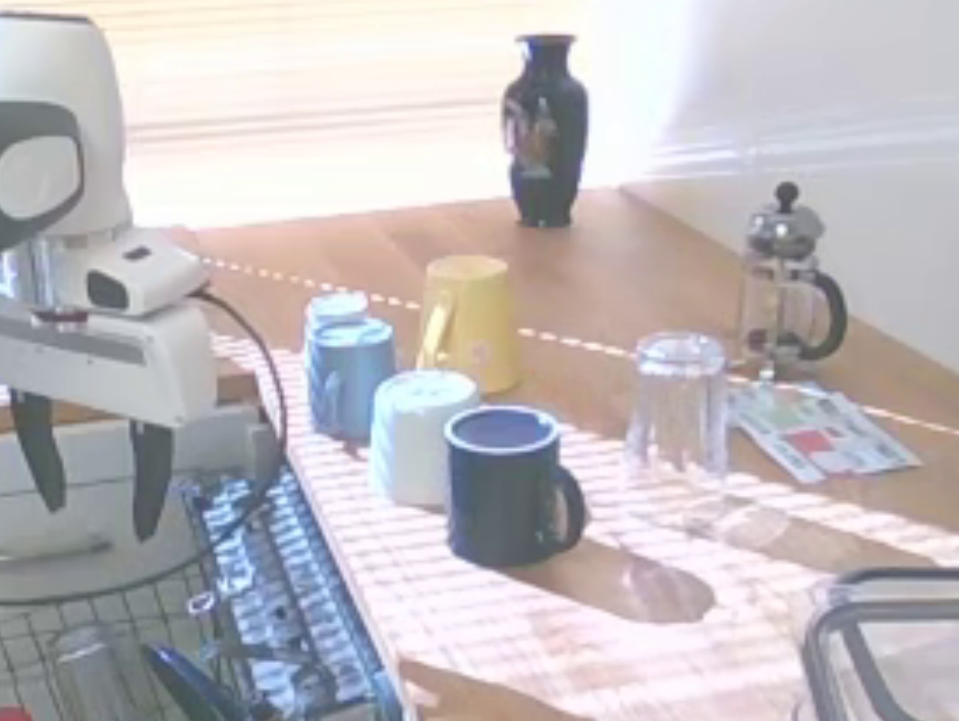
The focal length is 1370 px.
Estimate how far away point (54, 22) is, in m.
0.81
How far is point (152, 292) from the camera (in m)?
0.85
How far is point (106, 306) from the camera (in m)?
0.86
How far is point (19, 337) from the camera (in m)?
0.94
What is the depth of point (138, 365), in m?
0.88
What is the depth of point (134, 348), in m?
0.88
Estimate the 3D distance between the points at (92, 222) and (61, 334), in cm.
9.2
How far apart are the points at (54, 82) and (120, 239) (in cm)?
11.1
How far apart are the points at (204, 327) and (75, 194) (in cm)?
12.4
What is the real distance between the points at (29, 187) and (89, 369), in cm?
16.0
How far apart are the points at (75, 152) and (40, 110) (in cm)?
3.3
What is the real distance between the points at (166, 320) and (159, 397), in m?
0.05
